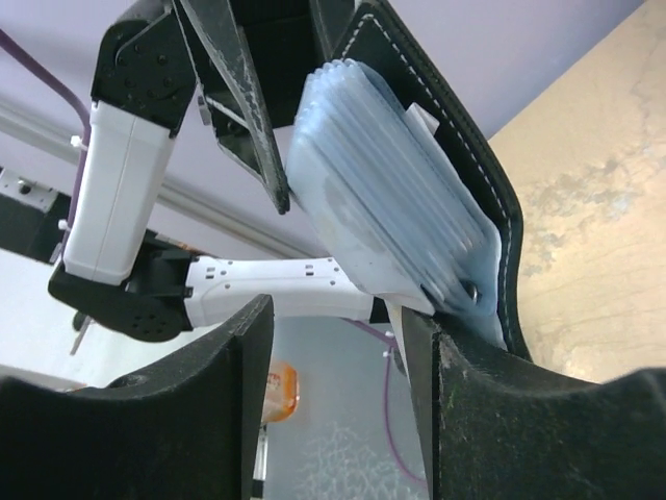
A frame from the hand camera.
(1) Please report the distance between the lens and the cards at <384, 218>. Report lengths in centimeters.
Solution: 10.1cm
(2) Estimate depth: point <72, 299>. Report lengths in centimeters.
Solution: 37.6cm
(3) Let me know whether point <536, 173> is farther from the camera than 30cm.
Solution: Yes
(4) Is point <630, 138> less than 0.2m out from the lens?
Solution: No
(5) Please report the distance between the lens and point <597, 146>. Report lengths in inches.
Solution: 18.3in
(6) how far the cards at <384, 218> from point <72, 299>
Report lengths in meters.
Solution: 0.381m
